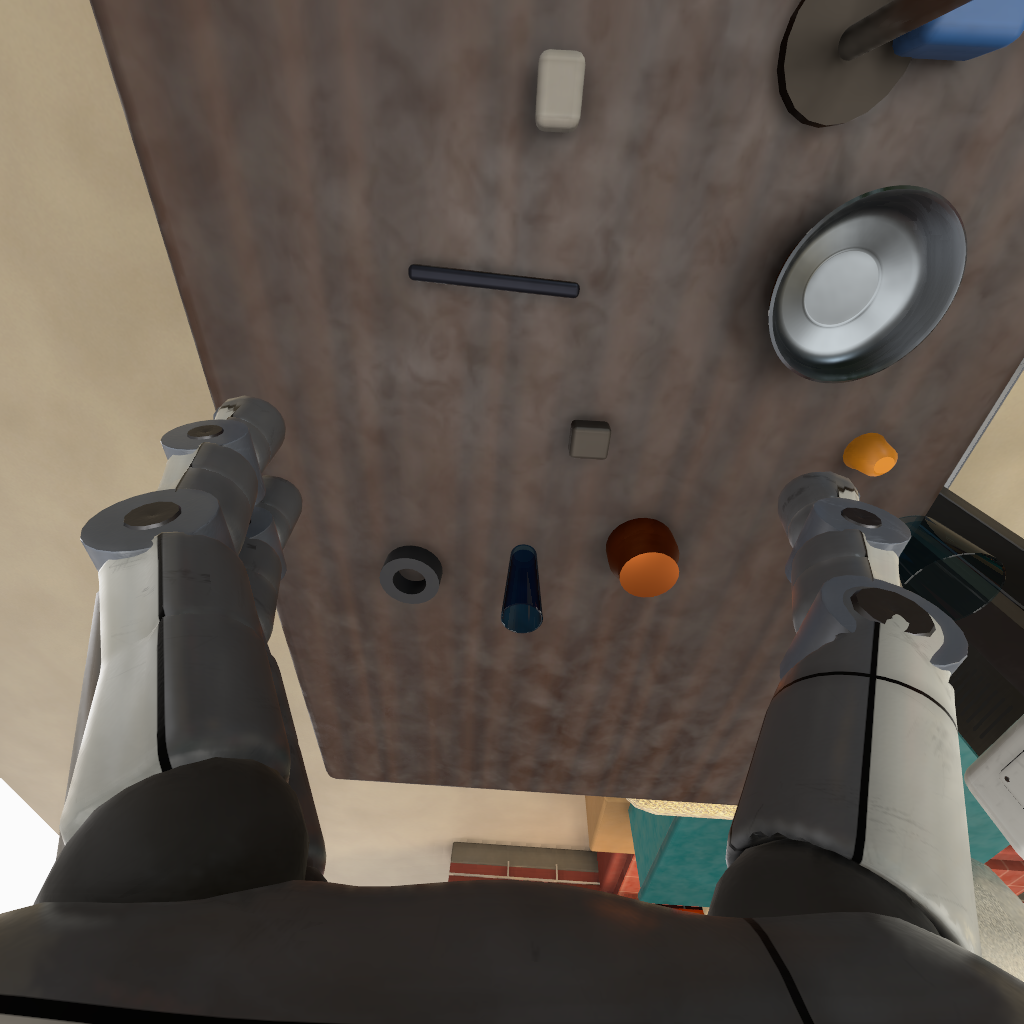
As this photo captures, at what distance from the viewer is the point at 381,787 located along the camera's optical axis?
2.321m

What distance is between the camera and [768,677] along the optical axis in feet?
1.930

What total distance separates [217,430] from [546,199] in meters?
0.320

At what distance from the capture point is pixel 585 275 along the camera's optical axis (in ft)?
1.163

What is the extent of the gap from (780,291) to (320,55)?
13.59 inches

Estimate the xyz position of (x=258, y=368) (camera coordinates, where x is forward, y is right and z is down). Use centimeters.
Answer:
(40.3, -21.9, -12.4)

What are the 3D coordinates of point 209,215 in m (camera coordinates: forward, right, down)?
(0.343, -0.223, -0.218)

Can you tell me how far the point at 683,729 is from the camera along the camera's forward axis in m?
0.653

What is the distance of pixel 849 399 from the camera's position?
0.397 metres

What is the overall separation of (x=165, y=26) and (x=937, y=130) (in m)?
0.494

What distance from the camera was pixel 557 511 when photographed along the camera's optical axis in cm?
46.9

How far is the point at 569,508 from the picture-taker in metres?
0.466

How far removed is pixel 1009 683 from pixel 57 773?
3.617 metres

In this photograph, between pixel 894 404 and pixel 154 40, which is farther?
pixel 894 404

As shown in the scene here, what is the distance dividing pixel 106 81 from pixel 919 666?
149.0cm

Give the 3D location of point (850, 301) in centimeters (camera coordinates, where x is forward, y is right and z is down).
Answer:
(35.0, 25.4, -15.8)

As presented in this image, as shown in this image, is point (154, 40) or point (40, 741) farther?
point (40, 741)

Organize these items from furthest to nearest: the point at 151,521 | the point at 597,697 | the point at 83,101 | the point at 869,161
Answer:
the point at 83,101, the point at 597,697, the point at 869,161, the point at 151,521

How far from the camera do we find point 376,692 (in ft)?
2.088

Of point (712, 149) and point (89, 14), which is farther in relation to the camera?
point (89, 14)

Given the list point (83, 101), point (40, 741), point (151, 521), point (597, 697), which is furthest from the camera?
point (40, 741)

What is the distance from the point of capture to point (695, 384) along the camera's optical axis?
395mm

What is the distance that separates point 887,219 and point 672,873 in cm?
177.7
